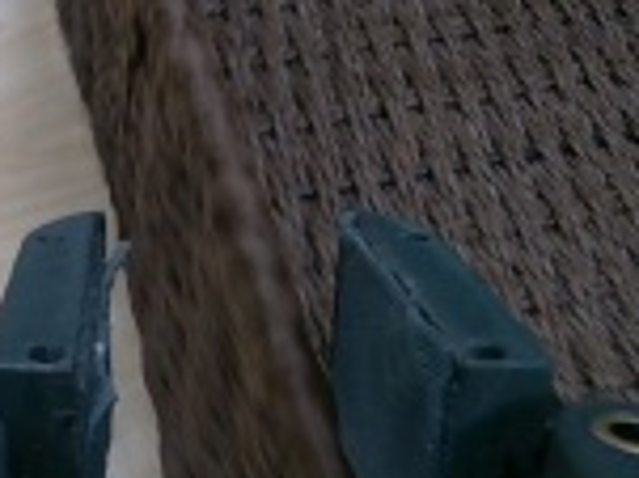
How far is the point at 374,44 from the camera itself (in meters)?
0.298

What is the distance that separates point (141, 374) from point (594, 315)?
4.69 inches

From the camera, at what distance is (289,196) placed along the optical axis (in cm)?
25.9

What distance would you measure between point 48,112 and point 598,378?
17.0 cm

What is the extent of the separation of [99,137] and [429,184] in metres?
0.095

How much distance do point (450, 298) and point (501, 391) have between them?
12mm

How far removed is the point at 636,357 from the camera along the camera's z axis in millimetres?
254

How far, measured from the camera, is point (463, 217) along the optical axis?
0.267m

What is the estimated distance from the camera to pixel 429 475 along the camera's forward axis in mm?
83

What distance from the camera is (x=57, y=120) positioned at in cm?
27.1

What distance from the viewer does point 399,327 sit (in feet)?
0.292

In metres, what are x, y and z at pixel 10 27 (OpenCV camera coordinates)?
(-0.101, -0.070, 0.289)

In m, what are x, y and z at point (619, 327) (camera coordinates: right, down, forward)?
(0.075, 0.023, 0.258)

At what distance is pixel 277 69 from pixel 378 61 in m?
0.032

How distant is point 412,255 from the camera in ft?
0.321

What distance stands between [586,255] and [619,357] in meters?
0.030

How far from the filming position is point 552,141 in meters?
0.290

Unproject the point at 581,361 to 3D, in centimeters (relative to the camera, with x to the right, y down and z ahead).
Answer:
(6.4, 3.1, 25.0)
